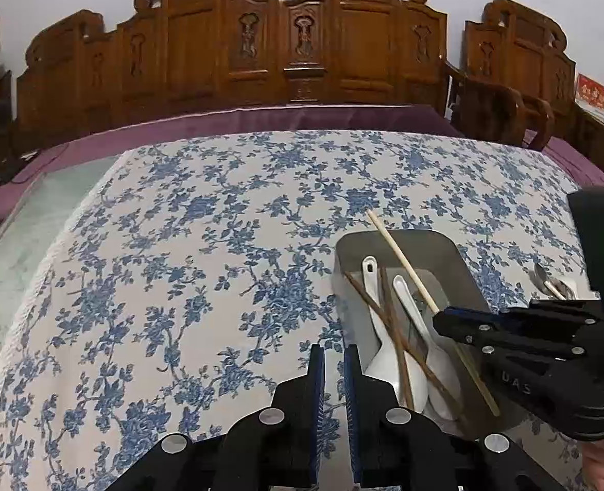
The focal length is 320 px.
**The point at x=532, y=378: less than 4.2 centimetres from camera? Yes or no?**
no

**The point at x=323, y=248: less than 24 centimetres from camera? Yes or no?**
no

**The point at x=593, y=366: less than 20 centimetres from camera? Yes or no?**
yes

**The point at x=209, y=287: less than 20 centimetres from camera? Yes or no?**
no

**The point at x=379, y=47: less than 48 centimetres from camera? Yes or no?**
no

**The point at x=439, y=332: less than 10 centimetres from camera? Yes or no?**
no

